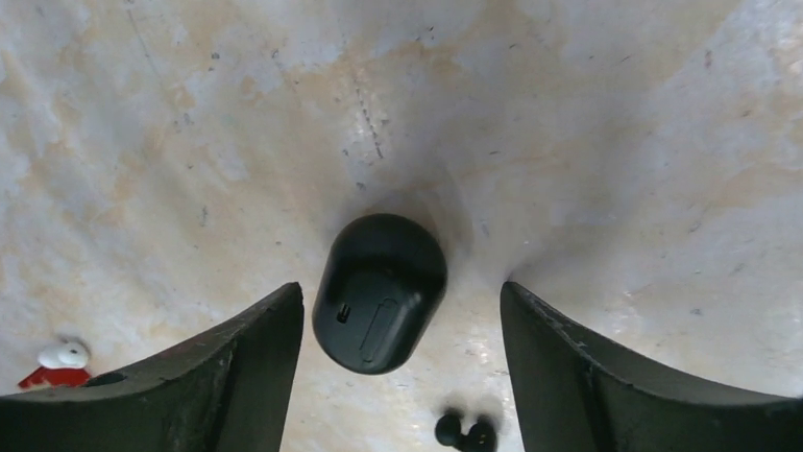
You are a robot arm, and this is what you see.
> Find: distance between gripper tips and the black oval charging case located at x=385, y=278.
It measures 1.8 centimetres.
